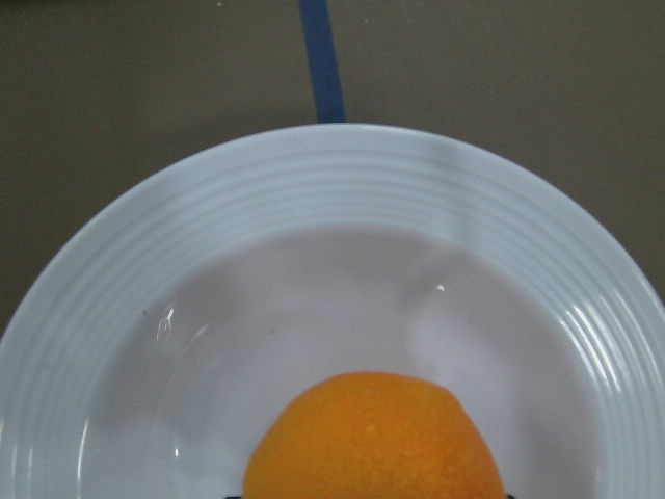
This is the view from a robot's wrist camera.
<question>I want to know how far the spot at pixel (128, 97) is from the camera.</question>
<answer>16.6 cm</answer>
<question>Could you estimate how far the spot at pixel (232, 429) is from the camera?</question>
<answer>16.4 cm</answer>
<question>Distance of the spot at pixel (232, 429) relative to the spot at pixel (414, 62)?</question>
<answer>14.2 cm</answer>
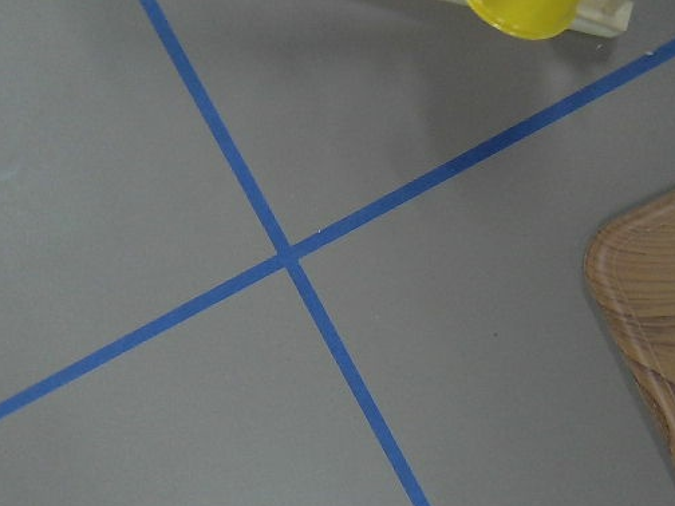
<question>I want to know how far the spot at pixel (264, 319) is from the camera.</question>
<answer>41.7 cm</answer>
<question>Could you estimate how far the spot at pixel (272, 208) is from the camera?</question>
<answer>41.6 cm</answer>
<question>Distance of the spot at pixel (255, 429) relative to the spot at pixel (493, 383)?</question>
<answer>16.2 cm</answer>
